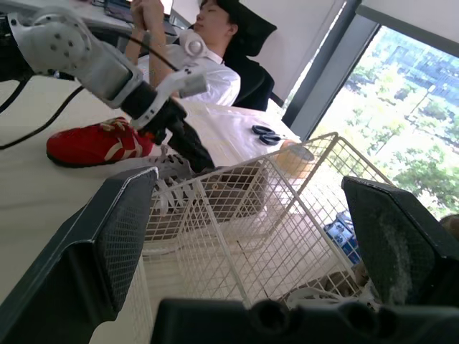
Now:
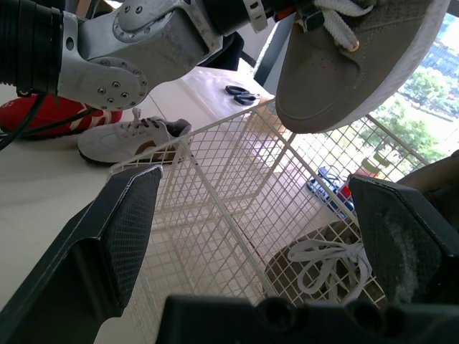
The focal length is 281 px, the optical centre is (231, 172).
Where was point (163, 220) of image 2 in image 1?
[175, 252]
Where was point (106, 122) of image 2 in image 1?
[137, 155]
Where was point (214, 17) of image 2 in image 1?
moved
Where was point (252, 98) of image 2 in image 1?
[277, 138]
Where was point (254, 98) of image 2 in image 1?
[279, 138]
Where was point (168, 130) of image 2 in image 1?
[191, 166]
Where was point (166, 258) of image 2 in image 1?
[171, 289]
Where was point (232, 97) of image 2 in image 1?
[258, 136]
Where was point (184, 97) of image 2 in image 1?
[212, 134]
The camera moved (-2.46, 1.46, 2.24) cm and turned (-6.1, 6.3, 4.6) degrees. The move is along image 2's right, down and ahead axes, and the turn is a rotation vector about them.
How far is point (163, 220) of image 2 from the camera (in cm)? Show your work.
Same point in image 1: (175, 252)
Lens distortion: small
With the camera's turn undone = (175, 252) rotated by (6.1, -6.3, -4.6) degrees = (149, 228)
Disparity in x = 149 - 163 = -14 px
Pixels from centre = 149 - 231 = -82 px
Depth = (focal length · move right - pixels from centre · move ahead) / disparity = (281 · (-2.46) - (-82) · 2.24) / (-14) = (-691.26 - (-183.68)) / (-14) = -507.58 / (-14) = 36.3 cm
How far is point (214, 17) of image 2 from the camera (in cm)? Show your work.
Same point in image 1: it moved, so can't triangulate
Depth by eye ≈ 18.4 cm
